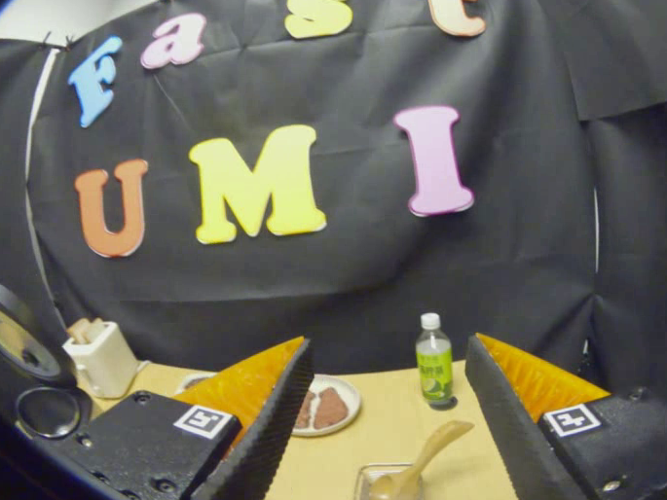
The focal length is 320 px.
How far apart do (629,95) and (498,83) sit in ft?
1.30

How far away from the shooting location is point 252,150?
78.5cm

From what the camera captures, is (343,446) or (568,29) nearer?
(343,446)

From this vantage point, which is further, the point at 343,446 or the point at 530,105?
the point at 530,105

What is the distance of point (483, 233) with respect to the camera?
29.64 inches

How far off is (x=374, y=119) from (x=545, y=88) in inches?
21.58

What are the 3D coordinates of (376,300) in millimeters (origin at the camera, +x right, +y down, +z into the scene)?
(110, 152, 813)

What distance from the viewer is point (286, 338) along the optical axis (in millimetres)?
850

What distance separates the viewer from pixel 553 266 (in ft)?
2.37

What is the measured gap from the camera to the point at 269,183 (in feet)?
2.62

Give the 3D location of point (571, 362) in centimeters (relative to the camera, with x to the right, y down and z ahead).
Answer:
(75.2, 45.7, 75.0)

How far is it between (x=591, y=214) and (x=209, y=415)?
0.99m

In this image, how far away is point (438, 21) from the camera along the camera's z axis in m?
0.68

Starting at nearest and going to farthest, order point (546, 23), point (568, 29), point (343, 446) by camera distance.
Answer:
point (343, 446) < point (568, 29) < point (546, 23)

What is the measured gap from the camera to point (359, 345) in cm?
83.9

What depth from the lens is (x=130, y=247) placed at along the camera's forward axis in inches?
31.42

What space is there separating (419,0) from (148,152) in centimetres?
100.1

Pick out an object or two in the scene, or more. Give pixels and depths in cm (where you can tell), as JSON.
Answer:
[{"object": "table", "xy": [481, 477]}, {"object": "green bottle", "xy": [433, 370], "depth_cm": 49.0}, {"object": "small clear chopstick holder", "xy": [389, 496]}, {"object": "plate", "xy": [352, 405], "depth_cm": 54.4}]
